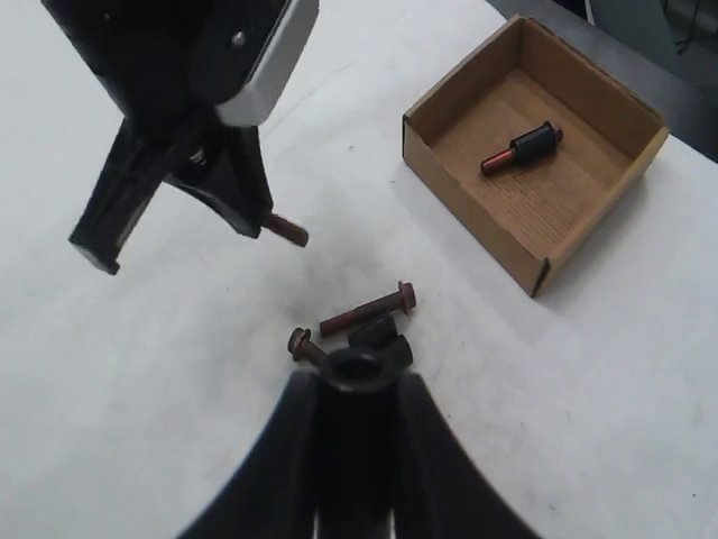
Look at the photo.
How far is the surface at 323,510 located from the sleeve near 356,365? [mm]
27 mm
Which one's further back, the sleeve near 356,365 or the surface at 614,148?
The surface at 614,148
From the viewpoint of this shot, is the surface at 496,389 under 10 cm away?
No
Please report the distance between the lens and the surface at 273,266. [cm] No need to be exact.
37 cm
